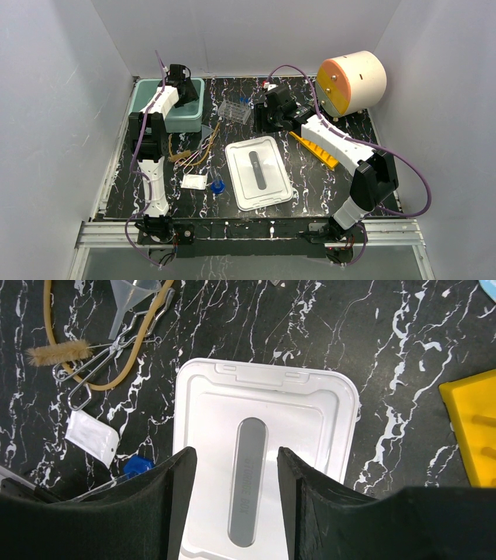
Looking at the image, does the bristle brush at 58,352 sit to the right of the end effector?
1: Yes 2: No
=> 2
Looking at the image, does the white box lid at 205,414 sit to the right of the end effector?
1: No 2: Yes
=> 1
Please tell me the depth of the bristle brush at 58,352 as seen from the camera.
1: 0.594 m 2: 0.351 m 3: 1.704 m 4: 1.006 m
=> 2
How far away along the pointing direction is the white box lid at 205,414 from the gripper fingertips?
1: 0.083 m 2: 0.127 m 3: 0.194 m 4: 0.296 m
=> 2
